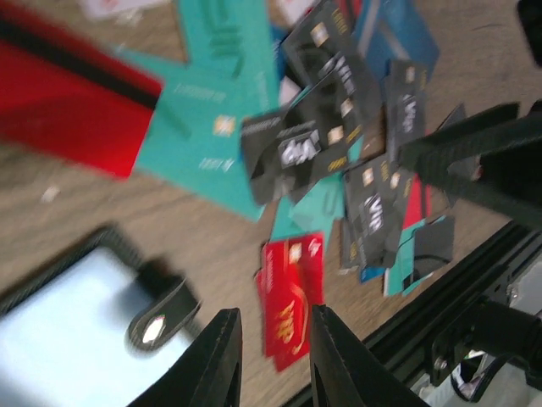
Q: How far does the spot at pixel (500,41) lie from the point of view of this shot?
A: Depth: 37 centimetres.
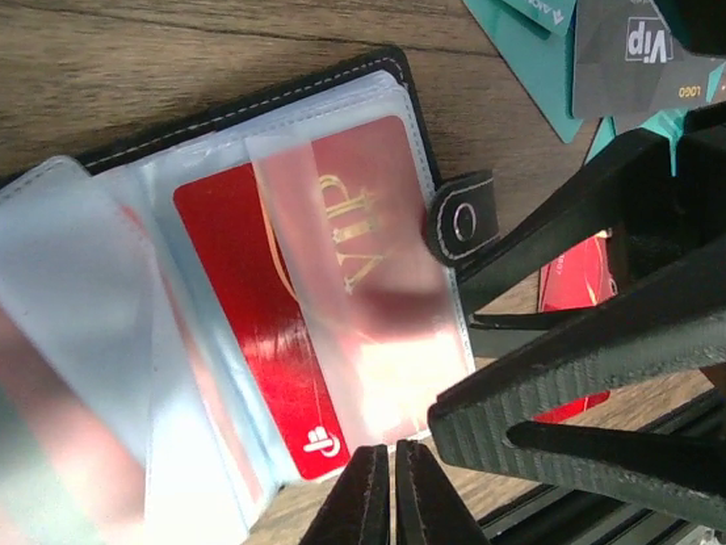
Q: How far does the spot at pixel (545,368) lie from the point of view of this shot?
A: Depth: 9 centimetres.
